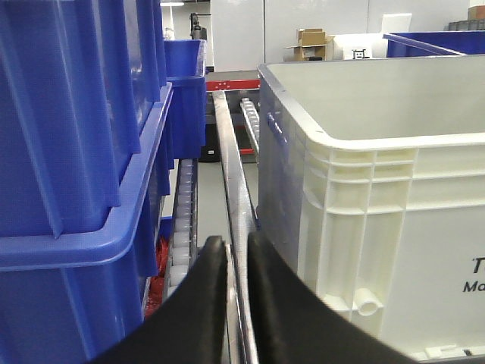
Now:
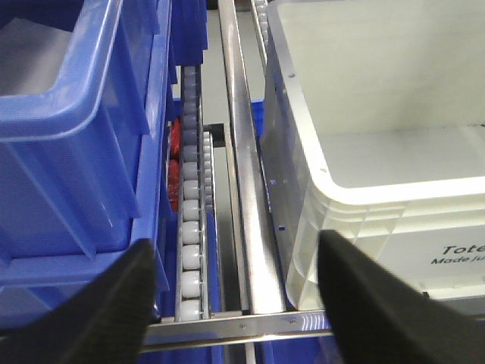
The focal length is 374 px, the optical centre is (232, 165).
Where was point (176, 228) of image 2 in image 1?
[161, 292]
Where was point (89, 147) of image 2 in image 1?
[74, 66]
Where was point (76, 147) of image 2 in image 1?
[60, 49]
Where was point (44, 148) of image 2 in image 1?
[27, 43]
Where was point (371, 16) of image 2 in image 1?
[353, 76]
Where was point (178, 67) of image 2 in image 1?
[176, 160]
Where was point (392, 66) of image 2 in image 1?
[380, 126]
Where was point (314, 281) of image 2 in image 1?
hidden
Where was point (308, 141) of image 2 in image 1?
[302, 120]
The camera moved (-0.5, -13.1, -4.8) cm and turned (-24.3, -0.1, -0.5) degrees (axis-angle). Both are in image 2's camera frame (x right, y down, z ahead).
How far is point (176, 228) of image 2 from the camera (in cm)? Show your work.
Match in image 1: (161, 292)
Lens distortion: small
Without the rotation = (161, 292) rotated by (24.3, 0.1, 0.5) degrees = (165, 128)
Parallax in y = 128 - 228 = -100 px
Pixels from centre = 128 - 165 = -37 px
Depth = (focal length * move down - pixels from centre * move ahead) / parallax = (374 * (-13.1) - (-37) * (-4.8)) / (-100) = (-4899.4 - 177.6) / (-100) = -5077 / (-100) = 50.8 cm
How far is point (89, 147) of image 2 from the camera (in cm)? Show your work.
Match in image 1: (74, 66)
Lens distortion: small
Without the rotation = (74, 66) rotated by (24.3, 0.1, 0.5) degrees = (38, -141)
Parallax in y = -141 - 147 = -288 px
Pixels from centre = -141 - 165 = -306 px
Depth = (focal length * move down - pixels from centre * move ahead) / parallax = (374 * (-13.1) - (-306) * (-4.8)) / (-288) = (-4899.4 - 1468.8) / (-288) = -6368.2 / (-288) = 22.1 cm
